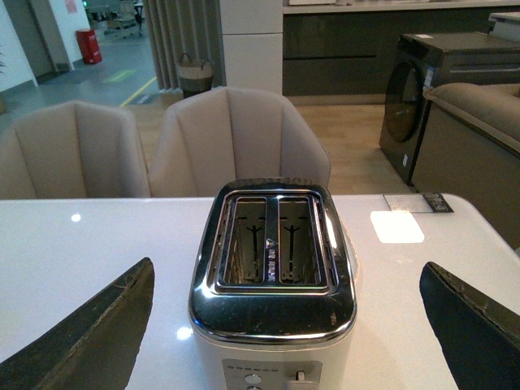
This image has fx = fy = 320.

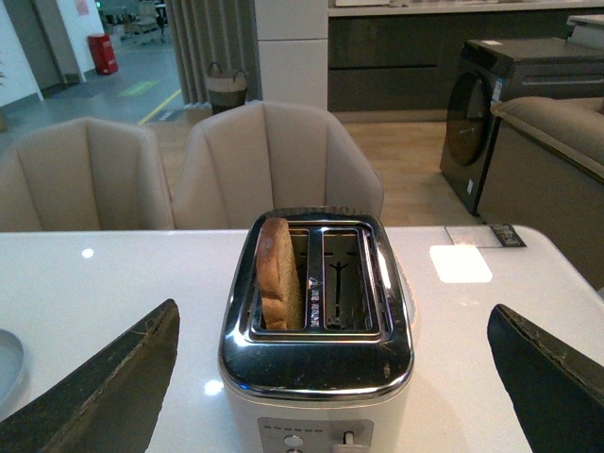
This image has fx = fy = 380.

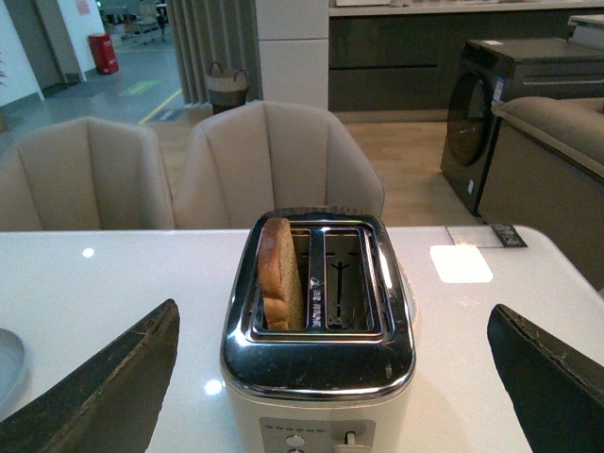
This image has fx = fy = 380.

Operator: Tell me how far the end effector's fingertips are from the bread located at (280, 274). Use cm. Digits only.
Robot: 21.5
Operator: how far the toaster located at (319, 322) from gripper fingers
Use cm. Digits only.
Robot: 21.1
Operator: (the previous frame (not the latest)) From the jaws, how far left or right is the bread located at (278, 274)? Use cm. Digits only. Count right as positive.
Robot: -2.8
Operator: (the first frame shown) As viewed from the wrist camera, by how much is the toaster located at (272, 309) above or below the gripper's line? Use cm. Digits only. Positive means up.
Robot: -14.8
